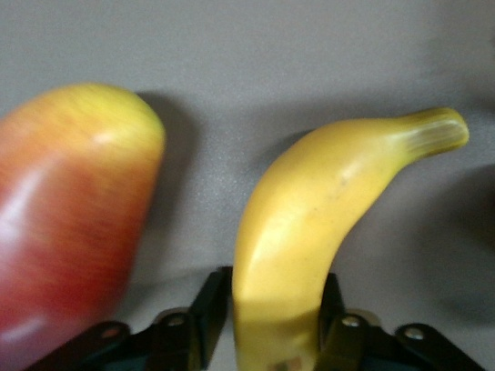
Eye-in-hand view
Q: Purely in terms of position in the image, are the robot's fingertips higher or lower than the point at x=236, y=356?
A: higher
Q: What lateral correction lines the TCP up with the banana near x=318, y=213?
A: right: 1.9 cm
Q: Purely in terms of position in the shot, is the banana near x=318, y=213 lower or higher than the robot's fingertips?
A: higher
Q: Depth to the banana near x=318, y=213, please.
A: about 11.5 cm
